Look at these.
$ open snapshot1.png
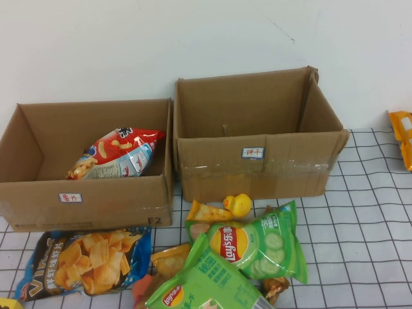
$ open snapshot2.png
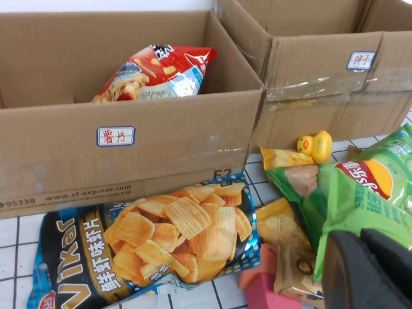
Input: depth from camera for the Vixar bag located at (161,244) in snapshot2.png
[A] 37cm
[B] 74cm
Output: A
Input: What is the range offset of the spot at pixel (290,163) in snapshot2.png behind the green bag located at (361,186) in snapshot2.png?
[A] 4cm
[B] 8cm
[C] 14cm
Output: C
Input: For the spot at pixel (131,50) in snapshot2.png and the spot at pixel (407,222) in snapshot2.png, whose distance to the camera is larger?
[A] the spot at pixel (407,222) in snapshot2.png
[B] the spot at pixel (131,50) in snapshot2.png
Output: B
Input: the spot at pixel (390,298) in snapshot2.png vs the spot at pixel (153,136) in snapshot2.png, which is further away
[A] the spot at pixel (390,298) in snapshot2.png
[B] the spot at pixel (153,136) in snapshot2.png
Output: B
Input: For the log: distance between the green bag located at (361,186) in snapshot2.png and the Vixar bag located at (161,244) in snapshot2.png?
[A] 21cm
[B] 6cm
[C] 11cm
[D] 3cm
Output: A
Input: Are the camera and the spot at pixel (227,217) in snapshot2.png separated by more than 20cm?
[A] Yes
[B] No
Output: A
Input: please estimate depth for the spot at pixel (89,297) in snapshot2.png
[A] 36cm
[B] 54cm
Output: A
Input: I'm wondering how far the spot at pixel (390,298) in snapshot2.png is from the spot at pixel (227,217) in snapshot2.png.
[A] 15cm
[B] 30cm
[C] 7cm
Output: B
